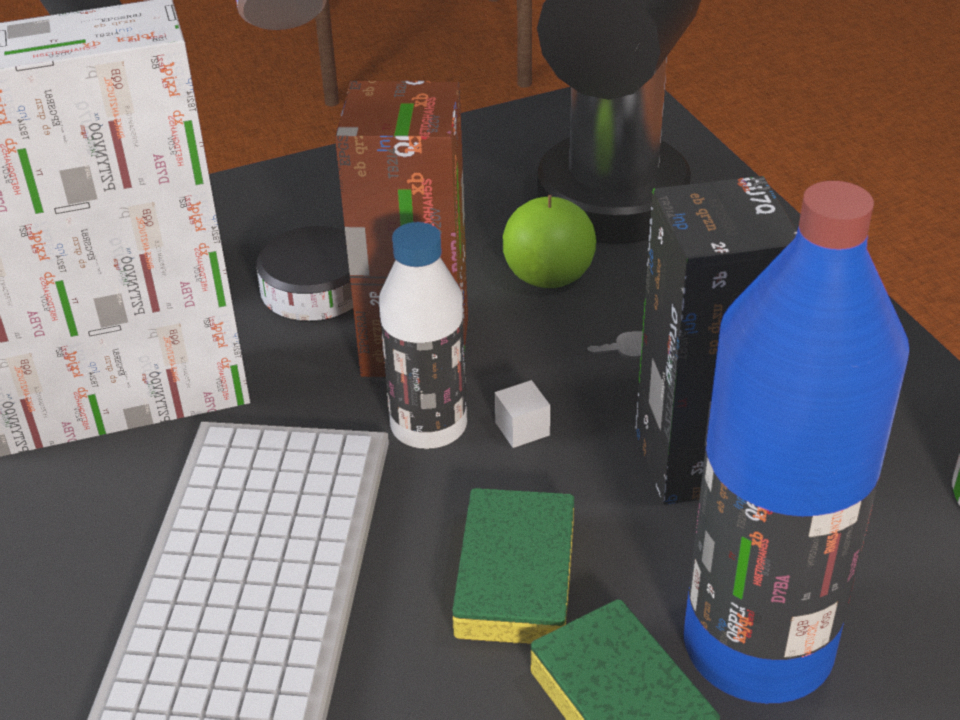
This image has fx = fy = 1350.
Need the closer of the keyboard at (249, 578) and the can at (306, 274) to the camera.
Answer:
the keyboard
How do pixel (807, 631) and the bottle at (423, 341) compare, which is closer to the camera?
Answer:
pixel (807, 631)
Which of these two is further from the camera: the sponge at (514, 566), pixel (470, 209)?
Answer:
pixel (470, 209)
What distance is there between pixel (470, 209) and the can at (306, 274)? Roughly is fine.
Answer:
~184 mm
If I drew a straight line from the sponge at (514, 566) to the bottle at (423, 341), how long would it be? Roughly is fine.
Answer:
~156 mm
